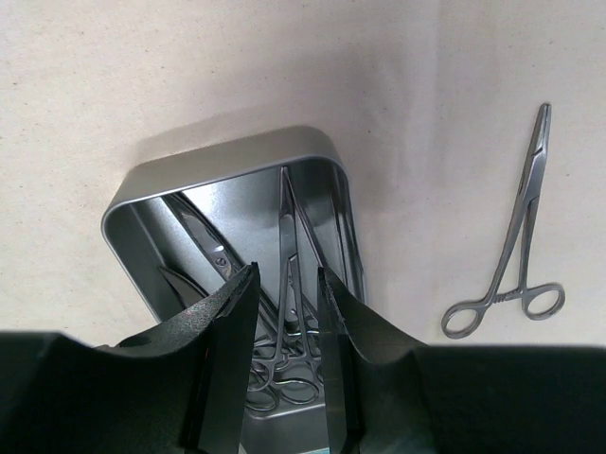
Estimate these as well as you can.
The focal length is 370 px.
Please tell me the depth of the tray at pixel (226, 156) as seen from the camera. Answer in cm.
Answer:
Approximately 13.7 centimeters.
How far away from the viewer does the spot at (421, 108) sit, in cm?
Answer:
14.3 centimeters.
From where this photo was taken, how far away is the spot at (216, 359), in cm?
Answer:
That's 7.4 centimeters.
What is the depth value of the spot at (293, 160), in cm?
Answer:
12.5 centimeters or so.
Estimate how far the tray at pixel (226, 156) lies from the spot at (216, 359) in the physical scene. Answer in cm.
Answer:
They're about 8.3 centimeters apart.
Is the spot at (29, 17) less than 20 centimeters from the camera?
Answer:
Yes.
